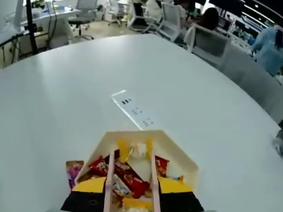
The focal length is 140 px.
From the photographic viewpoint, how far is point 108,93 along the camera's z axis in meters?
0.390

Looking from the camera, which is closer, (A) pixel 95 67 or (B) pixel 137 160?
(B) pixel 137 160

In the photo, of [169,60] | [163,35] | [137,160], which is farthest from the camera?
[163,35]

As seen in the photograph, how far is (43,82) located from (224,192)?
1.917 feet

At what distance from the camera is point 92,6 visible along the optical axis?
2.074 metres

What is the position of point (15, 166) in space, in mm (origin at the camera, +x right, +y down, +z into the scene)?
(-254, 122, 185)

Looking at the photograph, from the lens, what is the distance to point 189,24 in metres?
1.766

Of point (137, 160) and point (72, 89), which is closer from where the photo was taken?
point (137, 160)

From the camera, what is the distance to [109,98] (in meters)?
0.375

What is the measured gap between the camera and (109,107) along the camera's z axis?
0.353 metres

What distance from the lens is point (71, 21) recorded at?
1910 millimetres

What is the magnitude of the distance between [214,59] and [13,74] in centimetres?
173.7

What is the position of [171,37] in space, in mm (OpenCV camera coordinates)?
(428, -953, 1782)

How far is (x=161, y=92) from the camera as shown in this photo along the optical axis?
0.437m

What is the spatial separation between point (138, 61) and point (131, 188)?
1.548 feet

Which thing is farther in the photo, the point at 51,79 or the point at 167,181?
the point at 51,79

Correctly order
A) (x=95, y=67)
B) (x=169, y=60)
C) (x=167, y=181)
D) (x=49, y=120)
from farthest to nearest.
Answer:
(x=169, y=60)
(x=95, y=67)
(x=49, y=120)
(x=167, y=181)

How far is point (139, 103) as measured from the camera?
38.1cm

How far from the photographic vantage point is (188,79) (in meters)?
0.538

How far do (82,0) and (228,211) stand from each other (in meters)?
3.208

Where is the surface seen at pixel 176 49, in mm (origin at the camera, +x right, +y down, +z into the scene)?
(206, -330, 767)

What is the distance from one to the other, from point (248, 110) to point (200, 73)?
0.904ft

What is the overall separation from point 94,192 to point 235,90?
2.343 feet
